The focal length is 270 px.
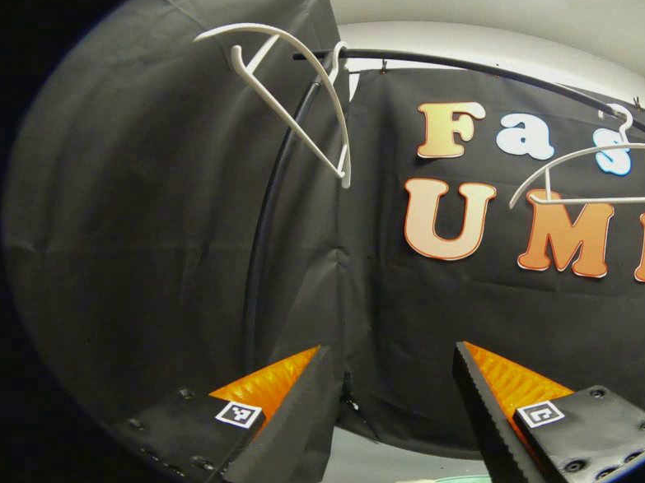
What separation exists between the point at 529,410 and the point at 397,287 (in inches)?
35.15

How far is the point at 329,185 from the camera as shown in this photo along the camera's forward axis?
91.6 cm

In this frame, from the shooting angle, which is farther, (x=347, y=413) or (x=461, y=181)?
(x=347, y=413)

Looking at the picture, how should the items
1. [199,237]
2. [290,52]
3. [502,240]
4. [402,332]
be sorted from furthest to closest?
1. [402,332]
2. [502,240]
3. [290,52]
4. [199,237]

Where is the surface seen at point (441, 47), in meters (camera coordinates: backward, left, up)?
(-1.075, -0.623, 1.370)

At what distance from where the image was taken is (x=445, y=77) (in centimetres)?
85.3

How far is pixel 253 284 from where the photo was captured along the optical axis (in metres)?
0.329

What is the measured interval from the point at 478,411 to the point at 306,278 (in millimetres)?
809

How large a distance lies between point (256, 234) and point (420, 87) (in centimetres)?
105.4

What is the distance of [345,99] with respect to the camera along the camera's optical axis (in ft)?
3.255

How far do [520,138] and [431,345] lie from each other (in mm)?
937

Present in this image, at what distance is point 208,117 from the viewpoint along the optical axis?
428 mm

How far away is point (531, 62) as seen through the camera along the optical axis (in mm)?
705

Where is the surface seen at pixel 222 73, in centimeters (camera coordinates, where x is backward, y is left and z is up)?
(-41.5, 24.0, 37.6)

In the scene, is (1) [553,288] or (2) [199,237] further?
(1) [553,288]

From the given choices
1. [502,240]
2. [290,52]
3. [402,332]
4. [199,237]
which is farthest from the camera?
[402,332]

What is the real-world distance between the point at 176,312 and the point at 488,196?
36.04 inches

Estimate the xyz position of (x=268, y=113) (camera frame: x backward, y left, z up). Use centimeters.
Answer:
(-57.6, 15.5, 35.0)

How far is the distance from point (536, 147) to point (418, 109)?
0.503 metres

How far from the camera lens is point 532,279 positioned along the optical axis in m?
0.636

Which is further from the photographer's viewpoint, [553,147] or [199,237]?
[553,147]

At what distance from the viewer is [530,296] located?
637 millimetres

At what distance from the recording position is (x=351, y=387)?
987 millimetres
